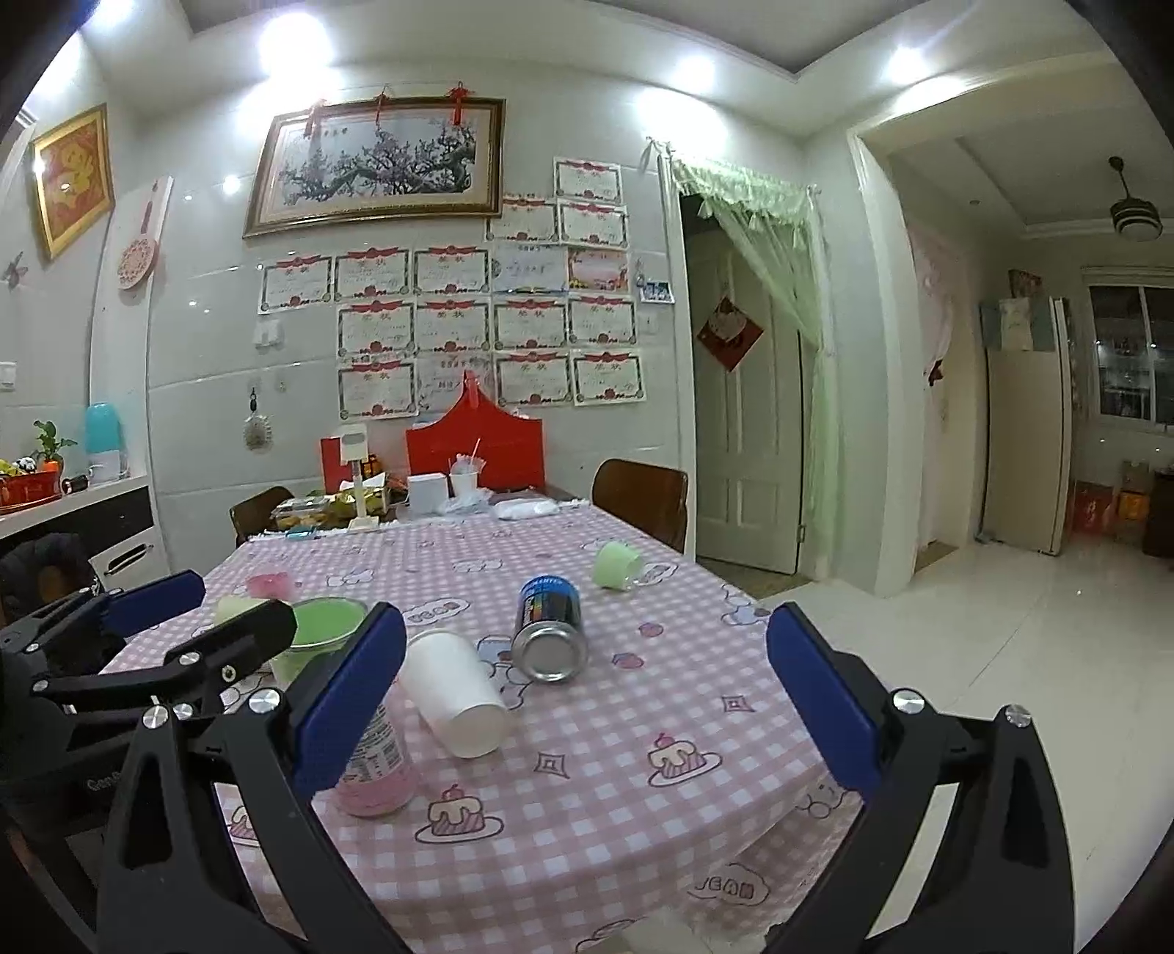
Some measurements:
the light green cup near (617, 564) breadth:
6.0 cm
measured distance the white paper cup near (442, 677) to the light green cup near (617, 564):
30.2 cm
